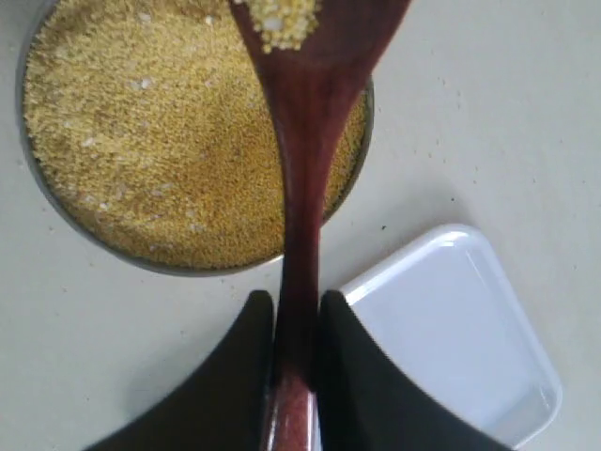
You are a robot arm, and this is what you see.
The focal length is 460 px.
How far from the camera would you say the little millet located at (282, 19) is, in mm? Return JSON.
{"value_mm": 95}
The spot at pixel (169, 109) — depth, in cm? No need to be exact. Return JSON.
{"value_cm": 21}
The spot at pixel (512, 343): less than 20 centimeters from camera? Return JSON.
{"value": false}
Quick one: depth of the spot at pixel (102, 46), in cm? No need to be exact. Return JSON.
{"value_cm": 19}
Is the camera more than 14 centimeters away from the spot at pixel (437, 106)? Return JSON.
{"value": true}
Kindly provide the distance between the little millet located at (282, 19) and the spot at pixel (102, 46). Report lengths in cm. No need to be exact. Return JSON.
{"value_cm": 13}
